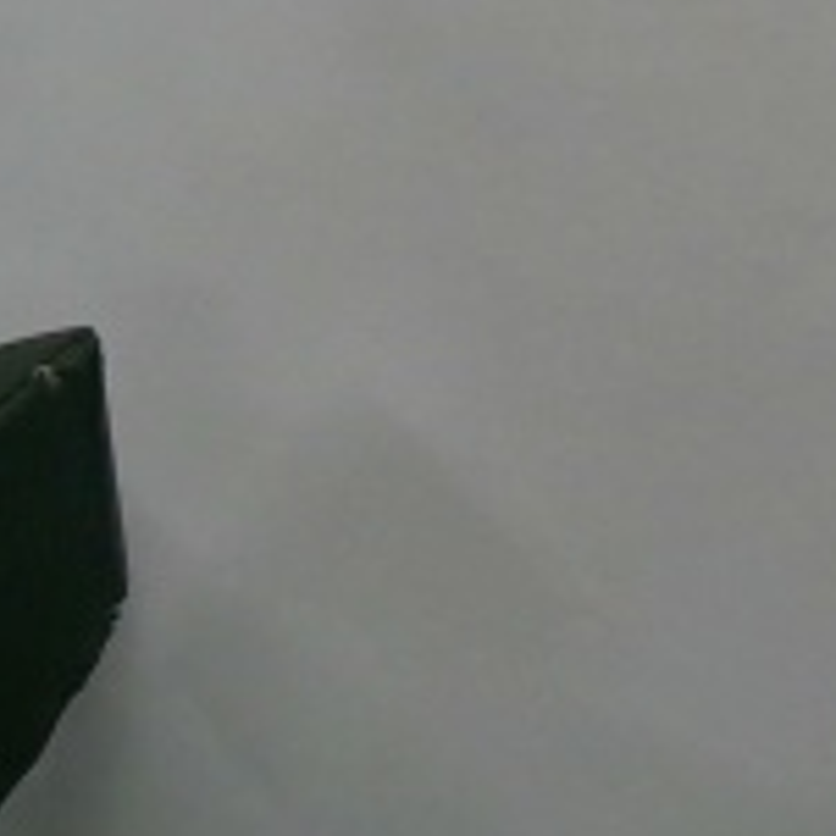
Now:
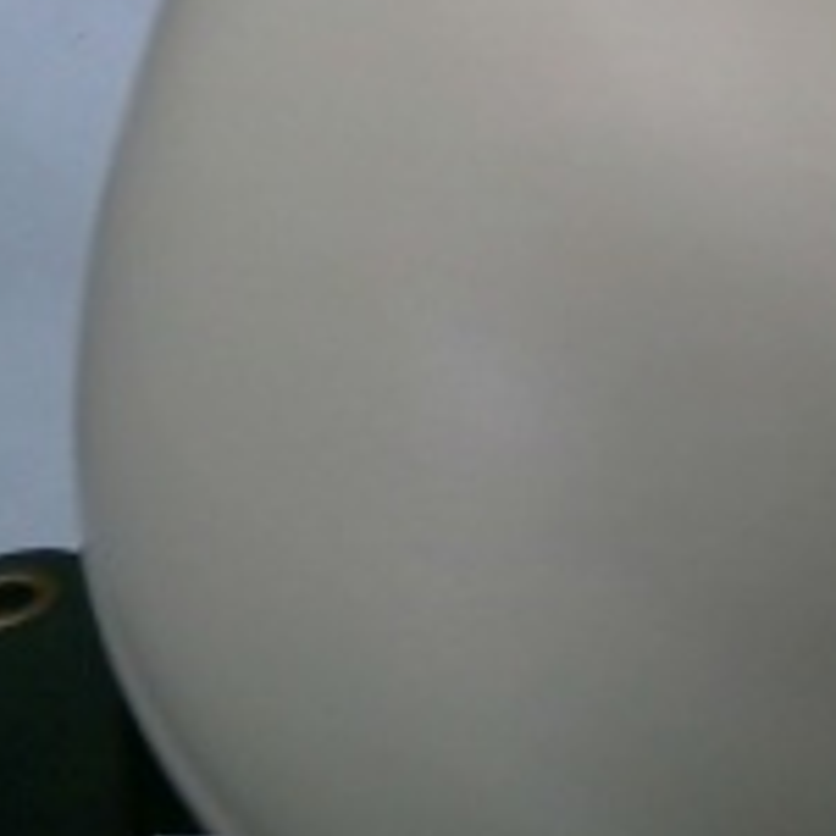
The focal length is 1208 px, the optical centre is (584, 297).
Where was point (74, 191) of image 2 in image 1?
out of view
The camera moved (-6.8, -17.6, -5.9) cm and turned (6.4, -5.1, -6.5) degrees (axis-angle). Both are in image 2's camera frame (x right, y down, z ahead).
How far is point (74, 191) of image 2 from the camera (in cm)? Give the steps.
Same point in image 1: out of view, so can't triangulate
Depth by eye ≈ 32.1 cm
